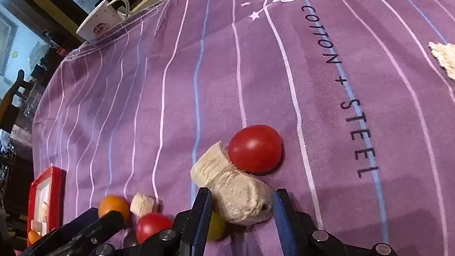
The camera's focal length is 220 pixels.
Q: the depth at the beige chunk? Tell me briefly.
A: I'd say 114 millimetres.
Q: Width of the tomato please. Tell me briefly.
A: 35 millimetres
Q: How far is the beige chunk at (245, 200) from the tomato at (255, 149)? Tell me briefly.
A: I'd say 31 millimetres.
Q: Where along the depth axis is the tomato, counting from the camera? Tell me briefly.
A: About 126 millimetres.
